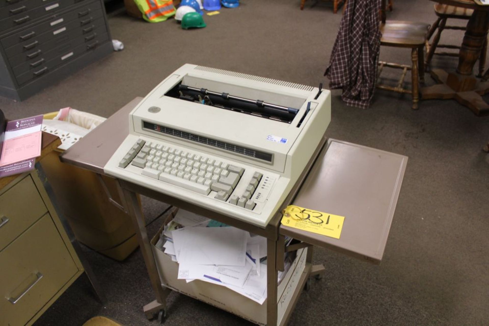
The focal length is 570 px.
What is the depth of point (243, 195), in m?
1.44
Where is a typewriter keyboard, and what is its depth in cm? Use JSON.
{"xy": [192, 171], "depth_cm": 151.7}
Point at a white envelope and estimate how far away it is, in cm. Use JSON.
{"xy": [211, 245], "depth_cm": 179.9}
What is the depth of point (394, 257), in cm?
218.7
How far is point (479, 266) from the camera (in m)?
2.14
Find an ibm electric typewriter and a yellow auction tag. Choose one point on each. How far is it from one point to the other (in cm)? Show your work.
Ibm electric typewriter: pixel (223, 140), depth ≈ 151.5 cm
Yellow auction tag: pixel (313, 221), depth ≈ 142.8 cm
Difference across the image ≈ 30.8 cm
Depth difference = 151.5 − 142.8 = 8.7 cm
Straight-line distance = √(difference across the image² + depth difference²) = √(30.8² + 8.7²) = 32.0 cm
